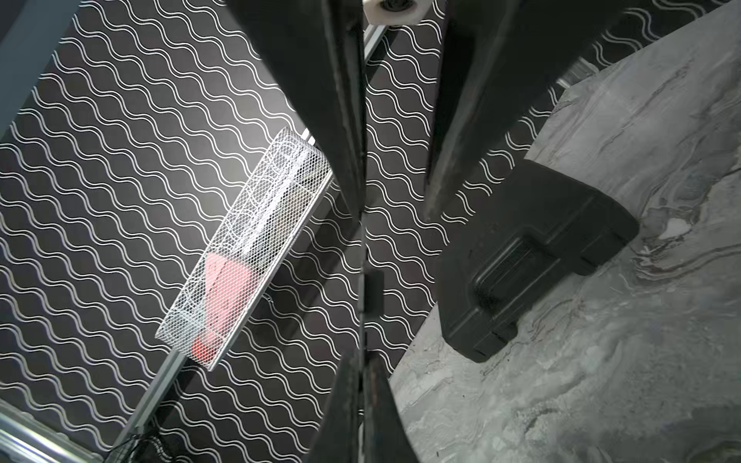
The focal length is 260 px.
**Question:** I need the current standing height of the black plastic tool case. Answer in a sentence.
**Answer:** It's 66 mm tall.

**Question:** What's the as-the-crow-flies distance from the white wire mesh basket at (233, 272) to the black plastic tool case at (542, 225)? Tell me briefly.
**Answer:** Estimated: 466 mm.

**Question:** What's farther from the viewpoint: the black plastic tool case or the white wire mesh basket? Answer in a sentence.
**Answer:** I think the white wire mesh basket.

